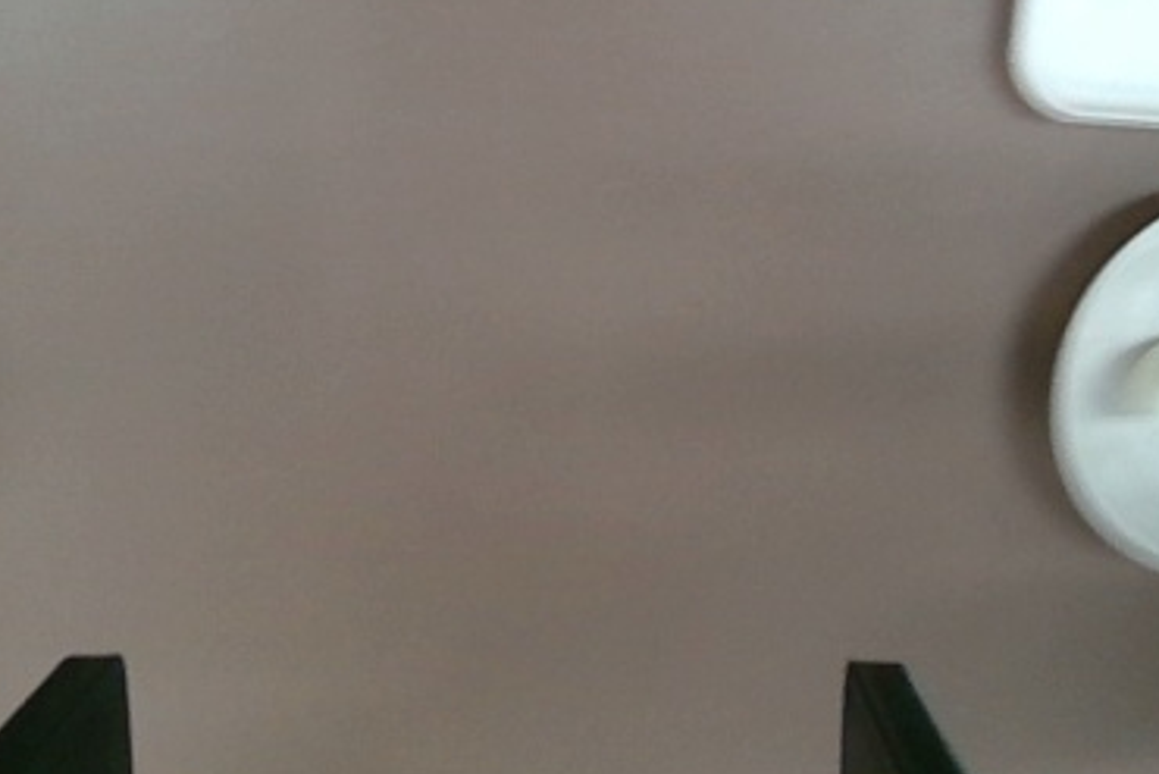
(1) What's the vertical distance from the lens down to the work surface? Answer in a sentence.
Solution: The camera is at 56.2 centimetres.
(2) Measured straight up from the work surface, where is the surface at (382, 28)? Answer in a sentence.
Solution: It's 0.0 centimetres up.
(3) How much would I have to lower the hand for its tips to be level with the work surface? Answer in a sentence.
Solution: The drop is 41.1 centimetres.
